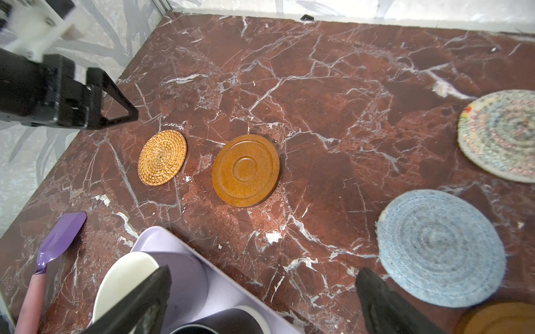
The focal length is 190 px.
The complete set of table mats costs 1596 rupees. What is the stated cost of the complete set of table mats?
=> The complete set of table mats costs 1596 rupees.
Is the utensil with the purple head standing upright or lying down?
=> Lying down
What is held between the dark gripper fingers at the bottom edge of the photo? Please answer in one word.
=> Nothing
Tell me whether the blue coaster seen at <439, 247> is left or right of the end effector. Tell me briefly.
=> Should be right.
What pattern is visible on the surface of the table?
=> The tabletop has a reddish-brown marble pattern with irregular pale veins.
